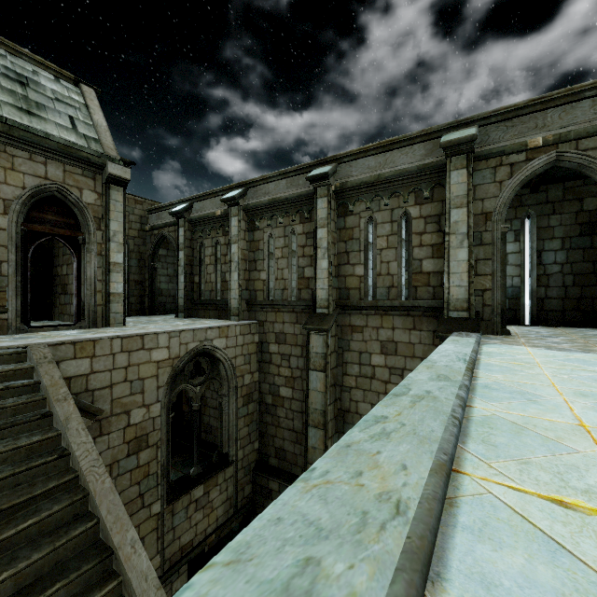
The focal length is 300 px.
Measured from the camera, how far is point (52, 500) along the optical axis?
4.04 metres

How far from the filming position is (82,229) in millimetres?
8359

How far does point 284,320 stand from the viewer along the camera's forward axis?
10.4 meters

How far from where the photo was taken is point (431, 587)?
0.88 metres

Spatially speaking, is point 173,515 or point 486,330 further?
point 173,515

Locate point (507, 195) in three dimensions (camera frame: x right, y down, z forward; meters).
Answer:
(4.74, -2.33, 6.75)

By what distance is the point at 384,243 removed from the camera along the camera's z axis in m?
8.54

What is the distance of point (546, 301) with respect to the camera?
8.97 metres

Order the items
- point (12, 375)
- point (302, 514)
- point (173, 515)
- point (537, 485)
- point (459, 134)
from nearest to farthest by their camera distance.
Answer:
point (302, 514)
point (537, 485)
point (12, 375)
point (459, 134)
point (173, 515)

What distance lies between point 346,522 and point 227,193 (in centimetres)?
1218

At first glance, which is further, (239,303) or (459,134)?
(239,303)

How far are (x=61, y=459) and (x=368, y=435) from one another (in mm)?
5104

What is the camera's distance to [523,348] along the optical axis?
512 cm

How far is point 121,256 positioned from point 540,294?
12705 millimetres

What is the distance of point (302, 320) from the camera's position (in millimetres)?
9969

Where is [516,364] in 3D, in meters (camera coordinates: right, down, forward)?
(2.83, 0.86, 3.88)

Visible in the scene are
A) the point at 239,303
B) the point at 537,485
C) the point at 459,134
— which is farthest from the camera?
the point at 239,303

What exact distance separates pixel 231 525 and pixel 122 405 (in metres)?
6.13

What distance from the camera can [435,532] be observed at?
1032 millimetres

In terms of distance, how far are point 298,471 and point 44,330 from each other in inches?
337

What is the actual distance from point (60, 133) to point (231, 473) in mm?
11348

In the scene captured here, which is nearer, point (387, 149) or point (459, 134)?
point (459, 134)

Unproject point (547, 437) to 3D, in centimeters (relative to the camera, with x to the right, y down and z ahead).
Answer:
(154, 86, 184)
